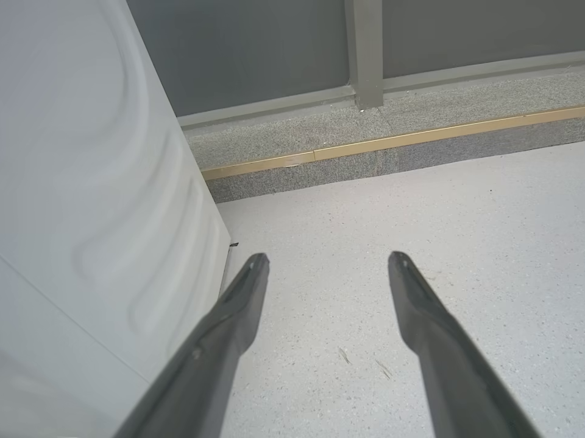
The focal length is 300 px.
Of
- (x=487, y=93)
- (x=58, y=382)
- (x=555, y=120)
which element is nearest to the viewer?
(x=58, y=382)

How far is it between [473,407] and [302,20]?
1.02 m

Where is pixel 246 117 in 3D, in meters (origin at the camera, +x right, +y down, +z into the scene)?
(-0.153, -0.341, 1.019)

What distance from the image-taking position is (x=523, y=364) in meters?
0.41

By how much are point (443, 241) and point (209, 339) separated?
2.147 ft

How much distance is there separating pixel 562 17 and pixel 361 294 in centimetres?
113.5

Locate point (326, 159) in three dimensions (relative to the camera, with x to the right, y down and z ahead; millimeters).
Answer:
(99, -171, 857)

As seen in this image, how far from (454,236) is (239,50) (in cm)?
81.2

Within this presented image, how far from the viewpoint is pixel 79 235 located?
328mm

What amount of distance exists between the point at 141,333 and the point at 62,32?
0.35 m

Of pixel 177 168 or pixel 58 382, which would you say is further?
pixel 177 168

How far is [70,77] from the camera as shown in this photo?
34.1 centimetres

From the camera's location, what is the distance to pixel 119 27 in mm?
432

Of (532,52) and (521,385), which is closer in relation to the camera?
(521,385)

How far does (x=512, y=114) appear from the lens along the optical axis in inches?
30.70

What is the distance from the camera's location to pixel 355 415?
41.8cm

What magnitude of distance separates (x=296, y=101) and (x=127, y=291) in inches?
31.66

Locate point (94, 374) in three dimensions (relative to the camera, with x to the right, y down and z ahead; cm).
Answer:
(-19.8, 15.7, 31.7)

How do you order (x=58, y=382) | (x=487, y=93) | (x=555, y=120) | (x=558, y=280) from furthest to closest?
(x=487, y=93), (x=555, y=120), (x=558, y=280), (x=58, y=382)

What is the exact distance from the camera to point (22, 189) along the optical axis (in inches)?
10.84

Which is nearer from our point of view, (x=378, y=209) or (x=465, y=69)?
(x=378, y=209)

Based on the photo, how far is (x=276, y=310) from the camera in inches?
23.34

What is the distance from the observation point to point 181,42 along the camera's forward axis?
0.91m
